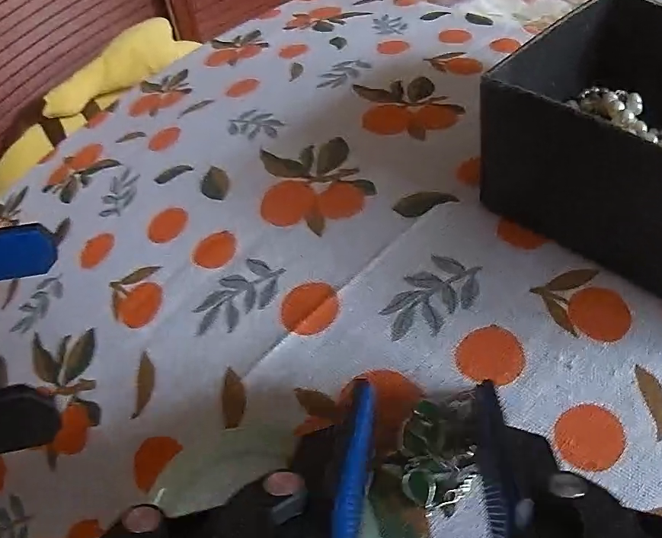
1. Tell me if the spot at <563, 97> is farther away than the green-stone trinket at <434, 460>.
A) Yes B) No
A)
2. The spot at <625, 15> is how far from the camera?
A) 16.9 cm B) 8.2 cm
A)
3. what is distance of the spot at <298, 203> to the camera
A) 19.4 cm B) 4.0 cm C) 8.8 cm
A)
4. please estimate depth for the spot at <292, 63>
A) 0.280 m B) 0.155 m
A)
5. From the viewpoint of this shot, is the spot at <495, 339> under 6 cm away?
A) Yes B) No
B)
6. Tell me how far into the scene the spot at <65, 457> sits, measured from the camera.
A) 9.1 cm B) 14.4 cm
B)
